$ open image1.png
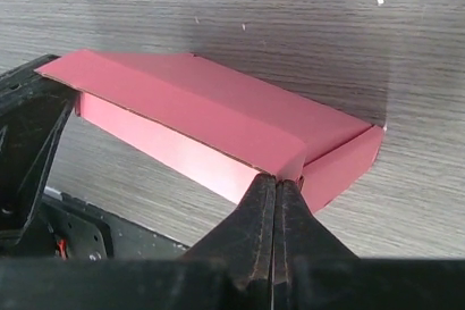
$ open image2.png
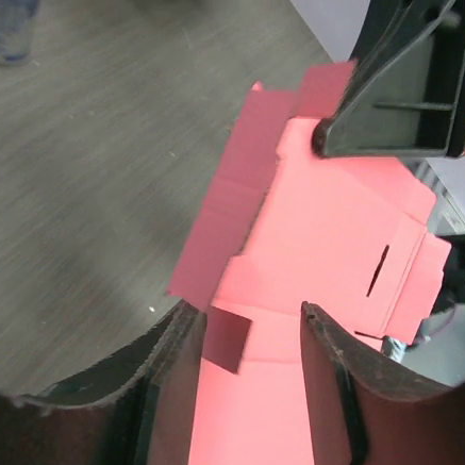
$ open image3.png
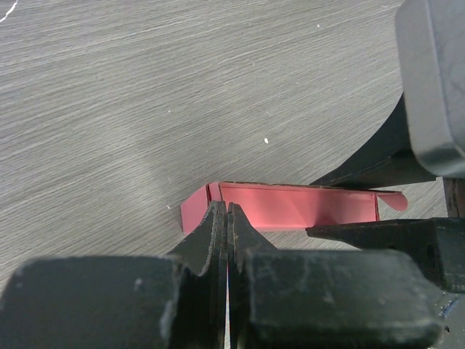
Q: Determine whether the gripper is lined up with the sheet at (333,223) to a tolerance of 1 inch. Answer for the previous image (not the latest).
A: no
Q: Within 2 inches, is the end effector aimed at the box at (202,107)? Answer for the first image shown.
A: yes
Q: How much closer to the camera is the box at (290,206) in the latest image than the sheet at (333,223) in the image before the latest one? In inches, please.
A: 1.1 inches
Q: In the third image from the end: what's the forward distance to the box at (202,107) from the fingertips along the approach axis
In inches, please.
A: 1.6 inches
